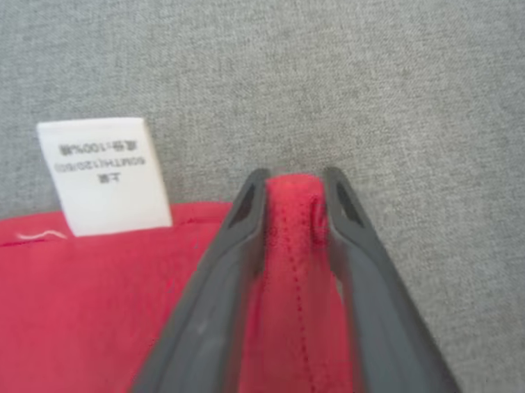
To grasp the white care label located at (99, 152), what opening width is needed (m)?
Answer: 0.027 m
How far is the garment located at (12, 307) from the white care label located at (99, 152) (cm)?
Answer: 5.8 cm
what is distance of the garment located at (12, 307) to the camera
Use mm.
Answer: 96 mm
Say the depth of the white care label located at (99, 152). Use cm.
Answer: 8.3 cm
